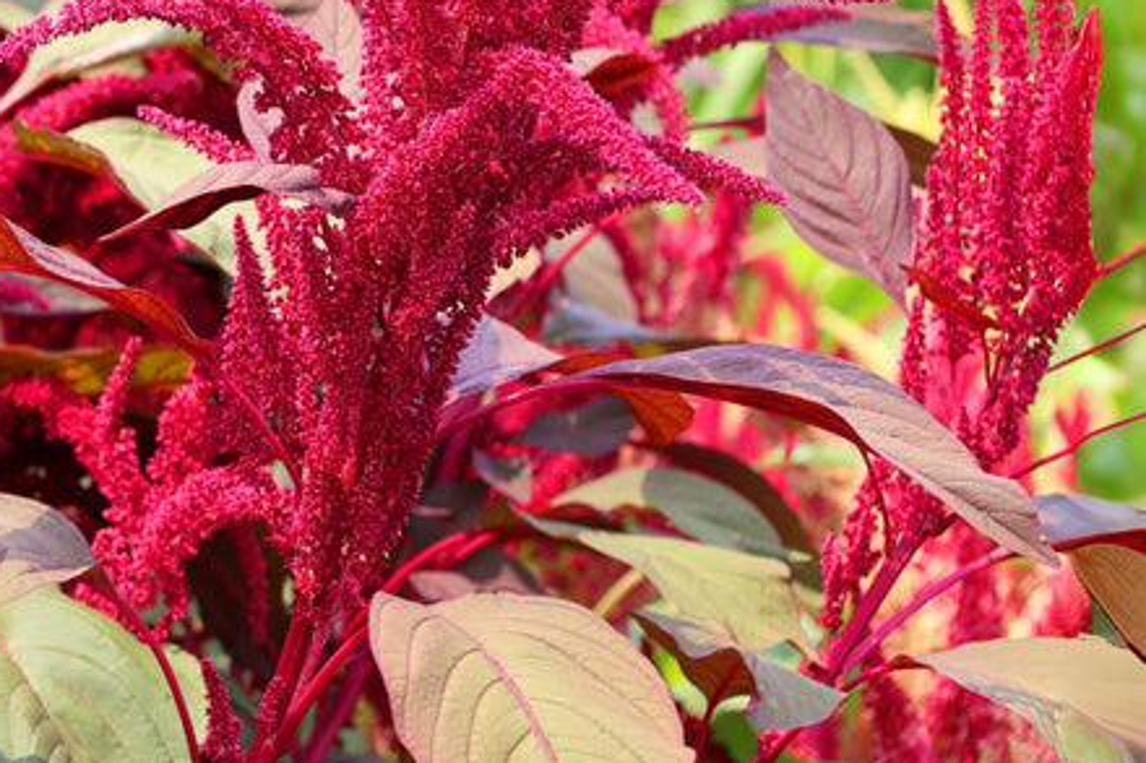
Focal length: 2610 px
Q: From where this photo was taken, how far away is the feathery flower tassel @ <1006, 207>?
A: about 89.9 centimeters
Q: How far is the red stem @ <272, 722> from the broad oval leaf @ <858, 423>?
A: about 21.7 centimeters
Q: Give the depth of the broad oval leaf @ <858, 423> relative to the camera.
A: about 83.1 centimeters
